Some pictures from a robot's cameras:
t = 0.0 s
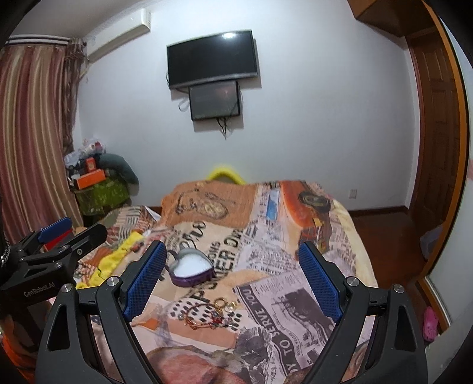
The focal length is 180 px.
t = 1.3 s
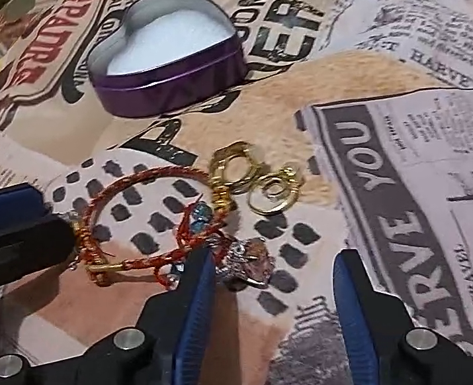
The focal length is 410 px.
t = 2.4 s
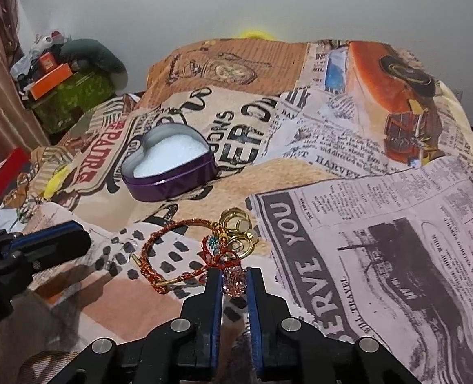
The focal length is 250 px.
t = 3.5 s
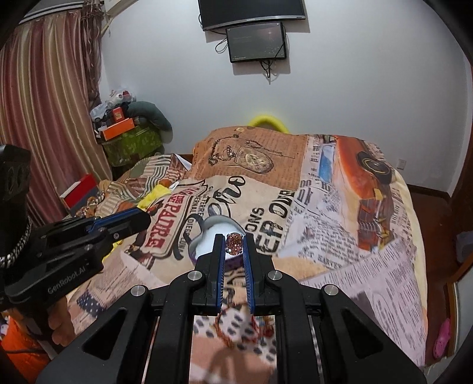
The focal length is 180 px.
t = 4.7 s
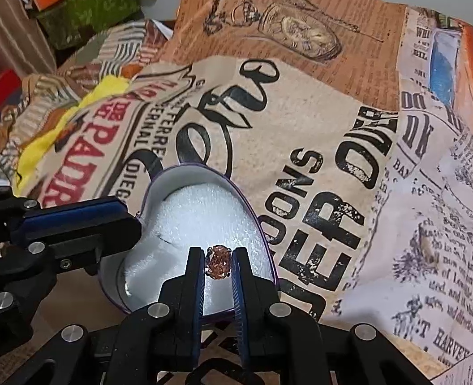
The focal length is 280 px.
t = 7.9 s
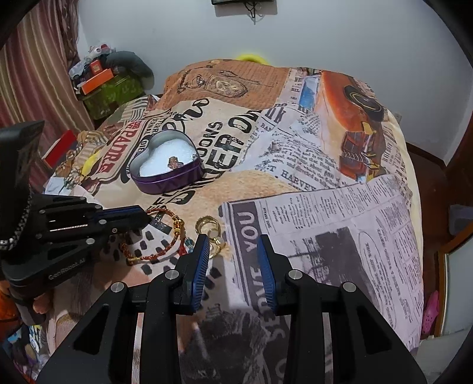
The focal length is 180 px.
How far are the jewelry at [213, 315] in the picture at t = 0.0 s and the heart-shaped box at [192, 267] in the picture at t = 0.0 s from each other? Approximately 15.0 centimeters.
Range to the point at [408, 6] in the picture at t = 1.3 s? Approximately 26.0 centimeters.
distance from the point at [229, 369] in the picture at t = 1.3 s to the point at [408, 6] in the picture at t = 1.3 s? Approximately 27.1 centimeters.
